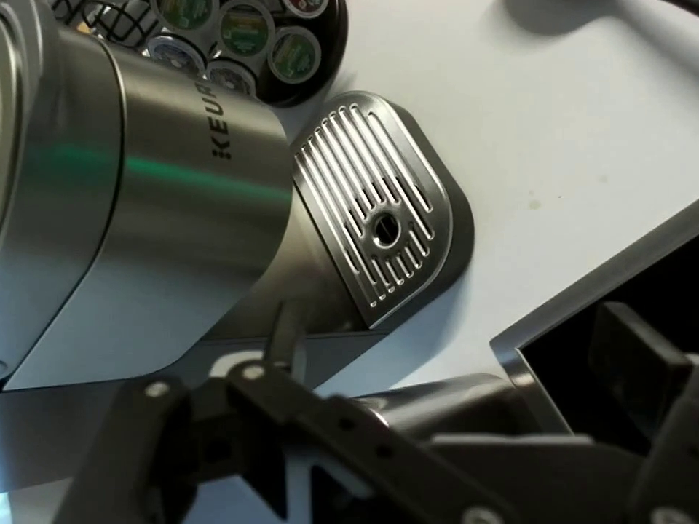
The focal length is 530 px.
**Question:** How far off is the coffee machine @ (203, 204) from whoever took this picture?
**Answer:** Looking through the camera, the coffee machine @ (203, 204) is about 240 millimeters away.

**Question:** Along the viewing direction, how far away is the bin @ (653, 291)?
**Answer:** In camera coordinates, the bin @ (653, 291) has a depth of 347 millimeters.

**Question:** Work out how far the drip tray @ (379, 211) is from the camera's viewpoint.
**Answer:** Measured from the camera, the drip tray @ (379, 211) is 442 millimeters away.

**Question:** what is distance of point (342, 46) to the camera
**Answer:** Point (342, 46) is at a depth of 523 millimeters.

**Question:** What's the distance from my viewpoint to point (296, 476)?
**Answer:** The distance from the camera to point (296, 476) comes out to 97 millimeters.

